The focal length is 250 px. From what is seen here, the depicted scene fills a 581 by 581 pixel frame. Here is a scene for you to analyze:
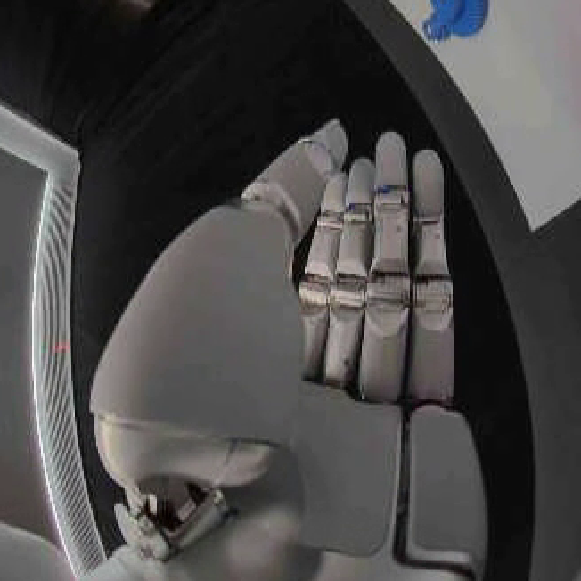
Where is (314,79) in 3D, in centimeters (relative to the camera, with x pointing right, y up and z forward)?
(8.3, 51.5, 62.7)

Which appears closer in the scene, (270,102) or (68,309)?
(270,102)

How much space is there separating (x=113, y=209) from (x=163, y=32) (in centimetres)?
81.5

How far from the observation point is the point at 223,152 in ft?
2.416

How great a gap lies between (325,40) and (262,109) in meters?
0.290

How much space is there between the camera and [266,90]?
687 millimetres

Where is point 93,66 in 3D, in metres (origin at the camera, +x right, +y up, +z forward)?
(-1.131, 0.985, 0.841)

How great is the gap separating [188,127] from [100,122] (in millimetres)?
987

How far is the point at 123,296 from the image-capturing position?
2.986ft

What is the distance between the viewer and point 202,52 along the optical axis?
0.812 meters

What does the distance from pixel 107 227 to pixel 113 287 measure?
0.271m

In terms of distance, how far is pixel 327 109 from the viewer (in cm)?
61.2

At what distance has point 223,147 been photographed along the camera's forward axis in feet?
2.426

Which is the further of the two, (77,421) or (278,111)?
(77,421)

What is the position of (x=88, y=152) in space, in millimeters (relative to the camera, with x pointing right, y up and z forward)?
(-1398, 713, 1188)

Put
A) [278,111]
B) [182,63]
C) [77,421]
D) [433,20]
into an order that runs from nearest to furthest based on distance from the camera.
[433,20] < [278,111] < [182,63] < [77,421]

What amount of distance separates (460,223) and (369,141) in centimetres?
28.3

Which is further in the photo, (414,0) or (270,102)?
(270,102)

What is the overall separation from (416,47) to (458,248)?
1.326 feet

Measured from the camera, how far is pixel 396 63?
0.262 m

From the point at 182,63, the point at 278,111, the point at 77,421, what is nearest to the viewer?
the point at 278,111

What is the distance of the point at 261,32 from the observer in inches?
27.72

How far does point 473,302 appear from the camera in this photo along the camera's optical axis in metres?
0.458
